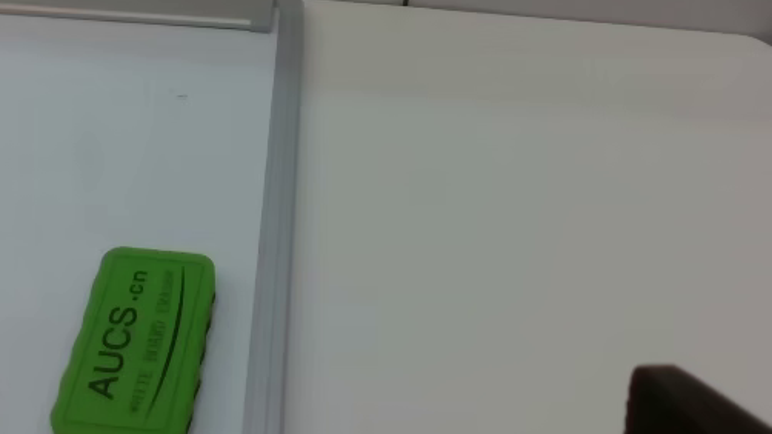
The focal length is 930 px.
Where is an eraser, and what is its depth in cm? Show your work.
Location: (137, 353)
Opposite edges: (74, 344), (201, 371)
Apparent span = √((201 − 74)² + (371 − 344)²) = 130 px
Real span ≈ 5.9 cm
Depth = focal length × real span / apparent span = 930 × 5.9 / 130 = 42.2 cm
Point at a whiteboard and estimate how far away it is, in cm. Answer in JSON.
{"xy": [20, 119], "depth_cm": 54.8}
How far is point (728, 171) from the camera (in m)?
0.539
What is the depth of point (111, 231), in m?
0.493
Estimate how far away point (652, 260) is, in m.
0.492
